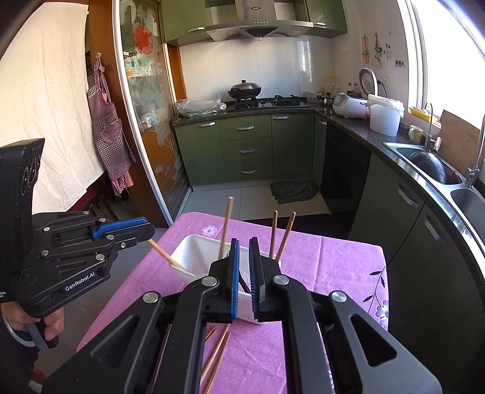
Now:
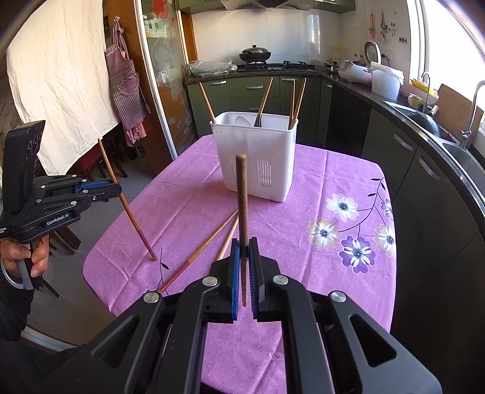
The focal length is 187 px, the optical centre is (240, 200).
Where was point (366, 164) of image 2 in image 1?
[366, 251]
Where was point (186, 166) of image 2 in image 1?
[162, 262]
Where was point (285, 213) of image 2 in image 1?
[265, 339]
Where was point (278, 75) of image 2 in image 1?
[269, 113]
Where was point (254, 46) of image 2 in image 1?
[243, 81]
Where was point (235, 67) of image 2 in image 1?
[224, 106]
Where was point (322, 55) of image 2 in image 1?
[314, 84]
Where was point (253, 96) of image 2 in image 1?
[244, 138]
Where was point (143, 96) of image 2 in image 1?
[127, 143]
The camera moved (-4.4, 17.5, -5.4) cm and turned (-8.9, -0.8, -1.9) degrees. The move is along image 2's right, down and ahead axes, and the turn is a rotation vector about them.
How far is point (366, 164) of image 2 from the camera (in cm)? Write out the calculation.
Same point in image 1: (366, 251)
Lens distortion: too large to triangulate
Depth ≈ 43.0 cm
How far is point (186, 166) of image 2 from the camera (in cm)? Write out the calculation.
Same point in image 1: (162, 262)
Lens distortion: too large to triangulate
Depth ≈ 49.4 cm
